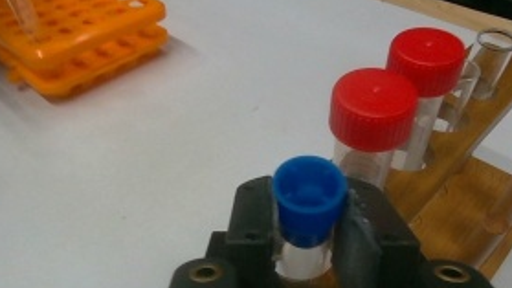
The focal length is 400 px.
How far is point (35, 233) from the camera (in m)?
0.23
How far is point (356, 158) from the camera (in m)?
0.09
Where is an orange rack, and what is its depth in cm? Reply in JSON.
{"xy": [96, 33], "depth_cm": 30.7}
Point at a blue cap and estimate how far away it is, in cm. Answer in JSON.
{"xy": [311, 182], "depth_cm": 9.1}
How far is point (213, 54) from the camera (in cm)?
37.3
